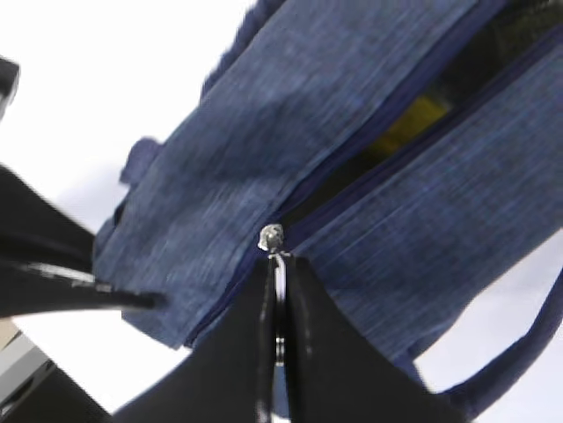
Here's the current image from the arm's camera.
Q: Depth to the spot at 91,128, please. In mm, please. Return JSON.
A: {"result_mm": 345}
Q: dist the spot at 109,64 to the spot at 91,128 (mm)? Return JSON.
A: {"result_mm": 52}
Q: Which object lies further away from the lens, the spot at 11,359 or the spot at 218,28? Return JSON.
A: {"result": "spot at 11,359"}
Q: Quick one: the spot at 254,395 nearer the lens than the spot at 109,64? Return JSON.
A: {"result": true}
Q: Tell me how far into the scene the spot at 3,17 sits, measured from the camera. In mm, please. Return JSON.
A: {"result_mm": 352}
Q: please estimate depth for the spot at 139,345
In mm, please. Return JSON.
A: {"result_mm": 343}
